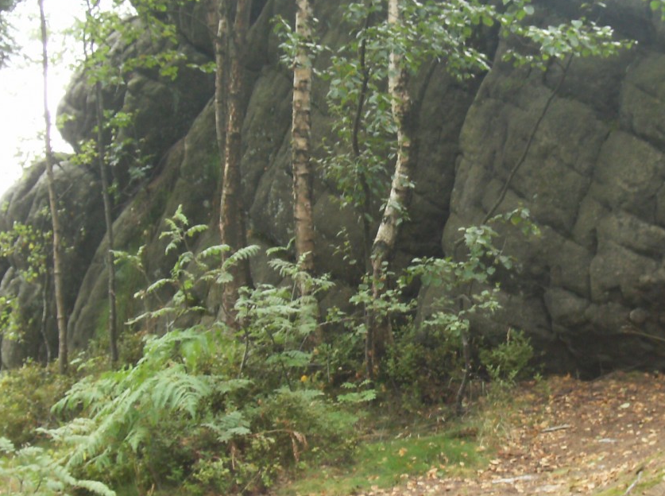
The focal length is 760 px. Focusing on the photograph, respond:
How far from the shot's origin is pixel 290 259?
1426 cm

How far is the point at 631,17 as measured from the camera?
12202 millimetres

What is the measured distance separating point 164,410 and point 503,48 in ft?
27.2

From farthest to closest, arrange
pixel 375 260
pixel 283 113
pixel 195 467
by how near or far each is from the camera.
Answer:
pixel 283 113
pixel 375 260
pixel 195 467

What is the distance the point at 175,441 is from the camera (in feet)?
29.9

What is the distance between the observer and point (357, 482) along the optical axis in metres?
8.75

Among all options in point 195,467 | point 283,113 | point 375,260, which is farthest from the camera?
point 283,113

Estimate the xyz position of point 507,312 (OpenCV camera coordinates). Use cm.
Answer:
(280, 103, 1211)

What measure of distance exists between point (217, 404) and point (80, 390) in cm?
174

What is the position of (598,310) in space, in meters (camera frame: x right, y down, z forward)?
(4.10, 0.96, 11.58)

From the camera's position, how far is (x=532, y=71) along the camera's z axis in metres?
12.7

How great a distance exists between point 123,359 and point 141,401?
6676 mm

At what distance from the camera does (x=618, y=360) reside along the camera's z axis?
11740 mm

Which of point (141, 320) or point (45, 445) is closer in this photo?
point (45, 445)

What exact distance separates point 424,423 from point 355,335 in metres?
1.80

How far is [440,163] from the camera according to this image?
1339 cm

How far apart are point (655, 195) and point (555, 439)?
4275mm

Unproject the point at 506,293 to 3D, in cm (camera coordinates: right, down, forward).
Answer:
(281, 74, 1223)

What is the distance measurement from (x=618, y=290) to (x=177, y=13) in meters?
12.1

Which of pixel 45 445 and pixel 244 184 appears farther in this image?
pixel 244 184

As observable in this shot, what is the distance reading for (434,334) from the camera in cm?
1162

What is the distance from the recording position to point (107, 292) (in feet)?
57.5

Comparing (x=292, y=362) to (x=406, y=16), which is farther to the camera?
(x=406, y=16)
